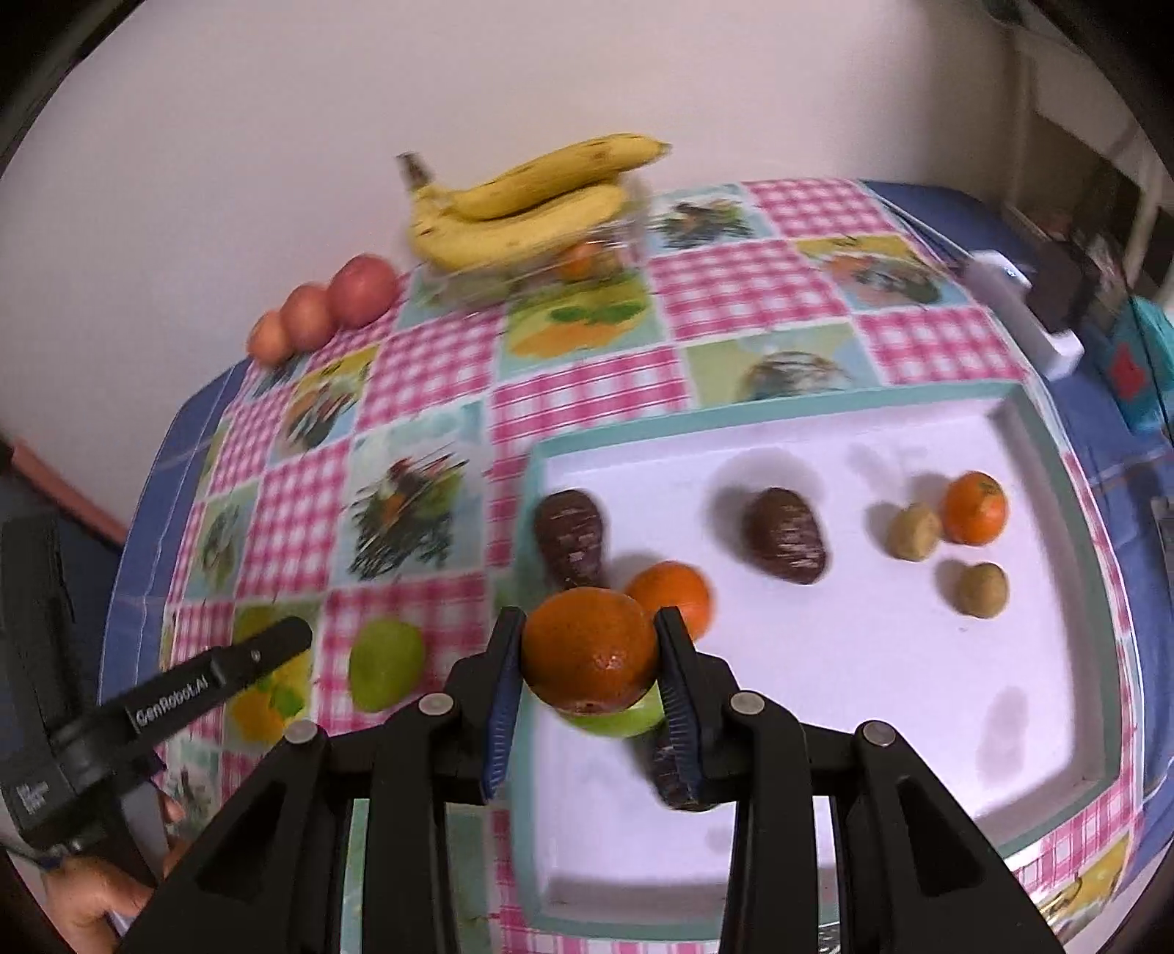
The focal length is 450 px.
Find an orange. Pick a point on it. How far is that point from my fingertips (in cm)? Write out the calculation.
Where the fingertips would meet: pixel (588, 627), depth ~ 12.9 cm
Orange: pixel (666, 584), depth ~ 17.4 cm
Forward = object depth - fingertip depth = 17.4 - 12.9 = 4.5 cm
Right of the fingertips ~ 3.1 cm
Down from the fingertips ~ -0.5 cm
Total distance = sqrt(forward**2 + right**2 + down**2) = sqrt(4.5**2 + 3.1**2 + (-0.5)**2) = 5.5 cm
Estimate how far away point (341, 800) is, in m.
0.066
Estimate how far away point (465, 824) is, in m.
0.176
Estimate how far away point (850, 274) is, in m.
0.262
